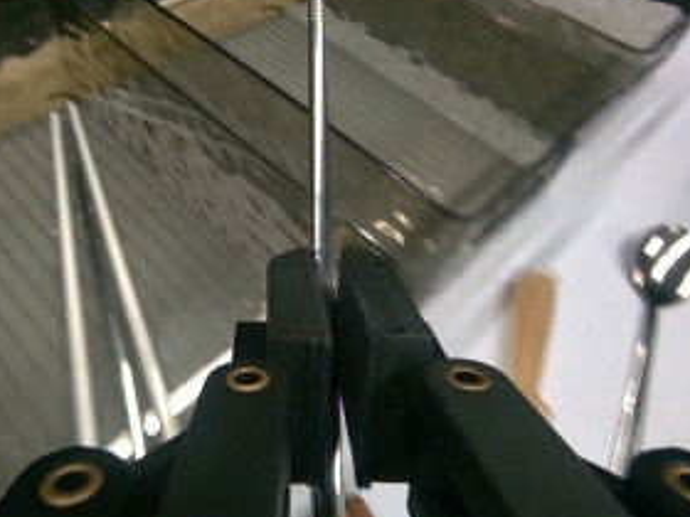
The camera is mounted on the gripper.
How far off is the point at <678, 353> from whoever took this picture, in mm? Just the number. 300
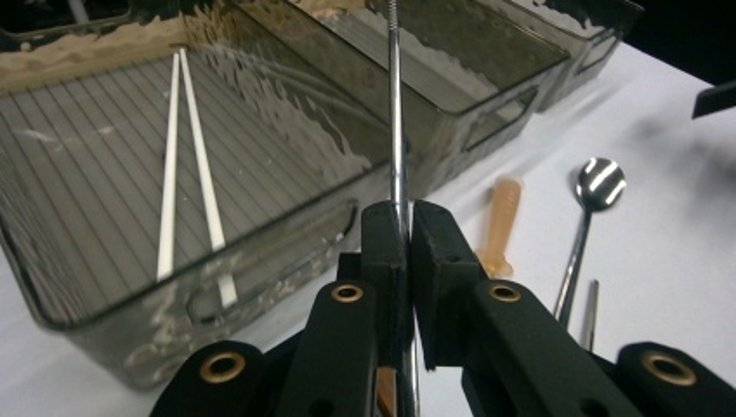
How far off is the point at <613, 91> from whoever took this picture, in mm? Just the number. 424
